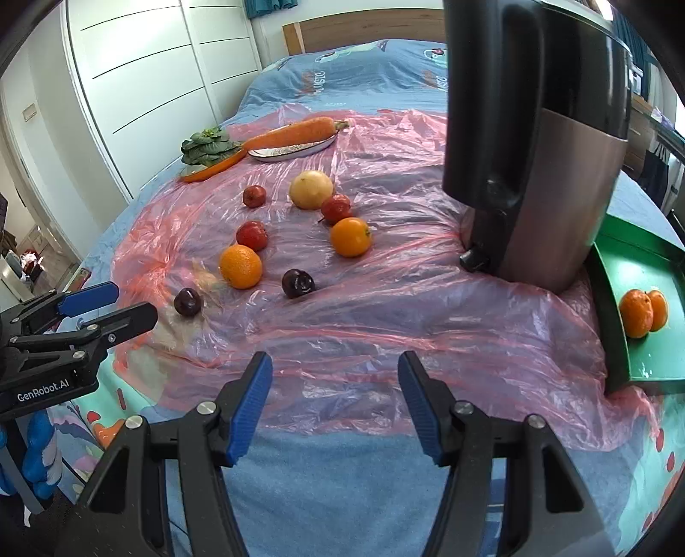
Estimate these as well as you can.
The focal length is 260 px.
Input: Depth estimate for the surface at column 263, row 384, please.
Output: 10.4 cm
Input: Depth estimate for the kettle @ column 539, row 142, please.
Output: 10.9 cm
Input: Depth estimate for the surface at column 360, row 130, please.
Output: 45.3 cm
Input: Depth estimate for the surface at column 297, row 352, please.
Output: 18.9 cm
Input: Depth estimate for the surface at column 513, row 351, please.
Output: 15.3 cm
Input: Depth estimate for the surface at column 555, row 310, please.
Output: 15.5 cm
